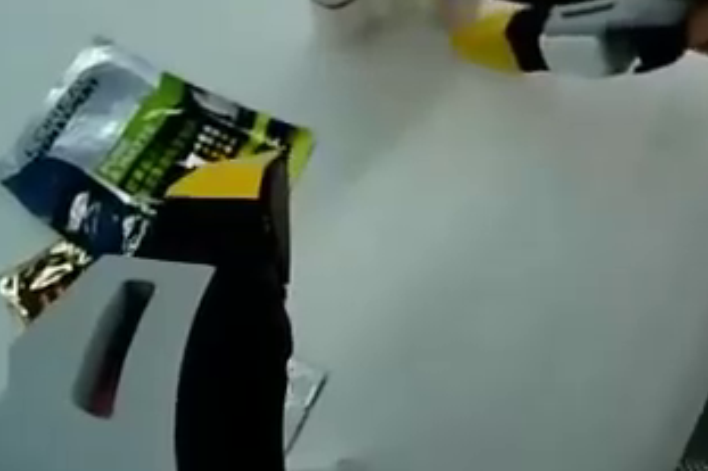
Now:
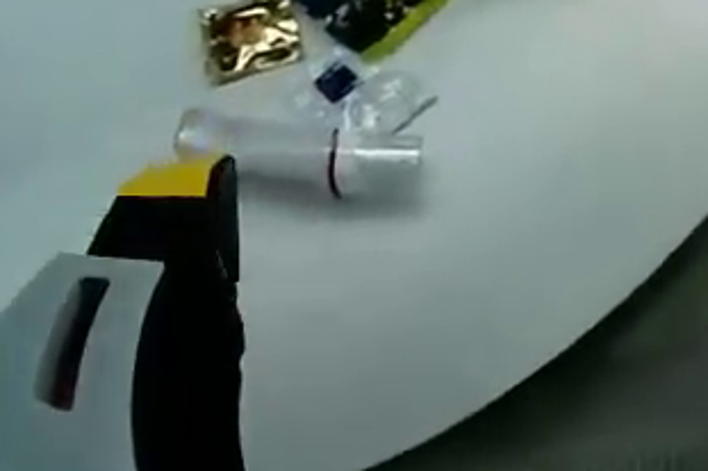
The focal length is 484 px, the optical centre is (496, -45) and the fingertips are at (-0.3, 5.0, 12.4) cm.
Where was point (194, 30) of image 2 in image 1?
[5, 311]
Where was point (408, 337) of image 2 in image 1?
out of view
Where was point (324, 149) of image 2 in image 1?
out of view
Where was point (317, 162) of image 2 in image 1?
out of view
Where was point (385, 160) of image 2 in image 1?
out of view
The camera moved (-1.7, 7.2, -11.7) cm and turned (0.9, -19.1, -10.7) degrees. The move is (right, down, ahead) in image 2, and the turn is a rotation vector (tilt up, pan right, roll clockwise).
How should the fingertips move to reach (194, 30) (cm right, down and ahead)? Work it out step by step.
In image 1: (5, 311)
Lens distortion: too large to triangulate
Depth by eye: about 26.1 cm
Right of the camera: about -19.3 cm
Down from the camera: about 4.8 cm
From the fingertips = (right, down, depth) - fingertips = (-19.3, 4.8, 26.1) - (-0.3, 5.0, 12.4) = (-19.0, -0.2, 13.7) cm
Between the fingers? no
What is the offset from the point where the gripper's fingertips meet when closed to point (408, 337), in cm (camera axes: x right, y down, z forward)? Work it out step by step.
In image 1: out of view, so can't triangulate
Depth by eye: about 15.3 cm
Right of the camera: about -3.7 cm
Down from the camera: about 16.0 cm
From the fingertips = (right, down, depth) - fingertips = (-3.7, 16.0, 15.3) - (-0.3, 5.0, 12.4) = (-3.4, 11.0, 2.9) cm
Between the fingers? no
